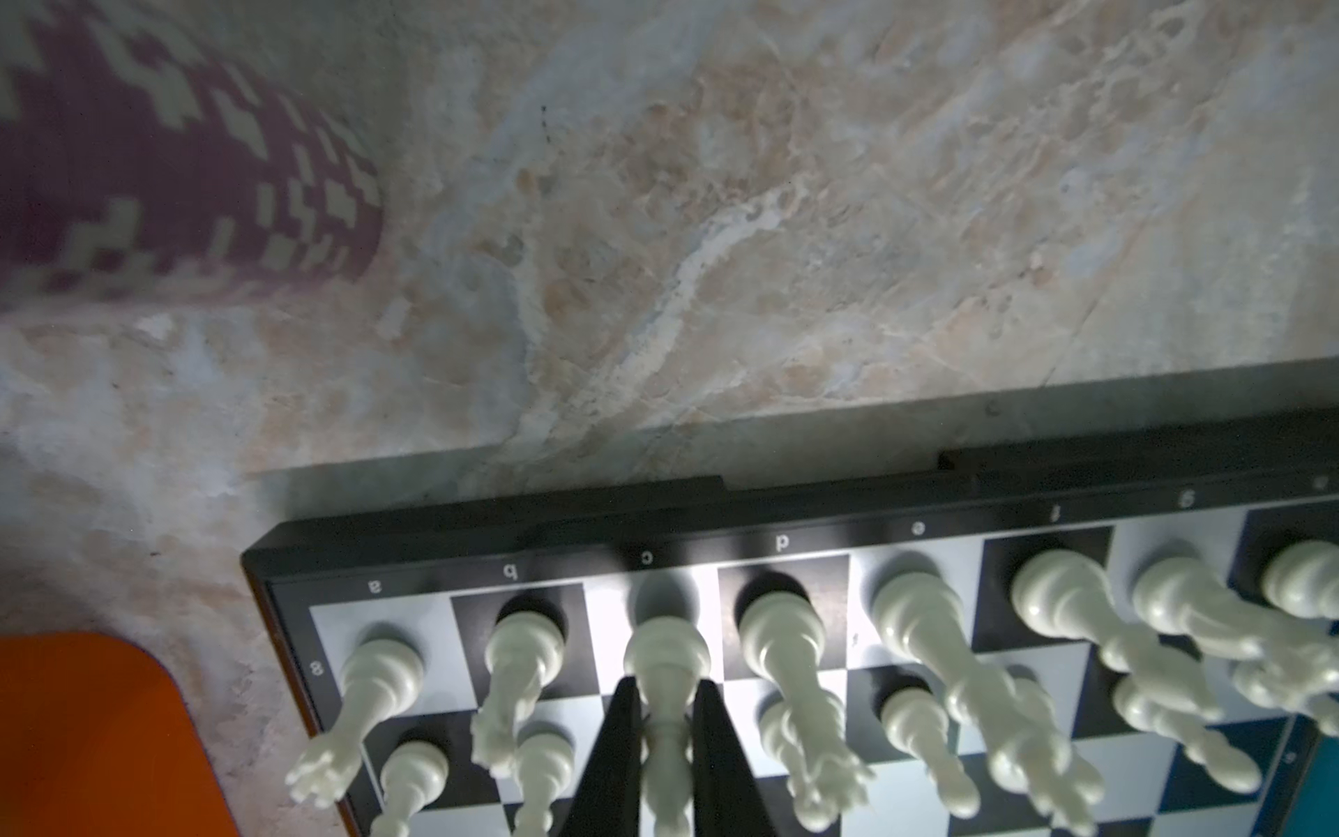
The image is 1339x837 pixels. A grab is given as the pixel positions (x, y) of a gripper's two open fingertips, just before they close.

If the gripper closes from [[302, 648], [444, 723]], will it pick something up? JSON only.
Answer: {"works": true}

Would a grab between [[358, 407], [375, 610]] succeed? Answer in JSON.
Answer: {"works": false, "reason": "misses"}

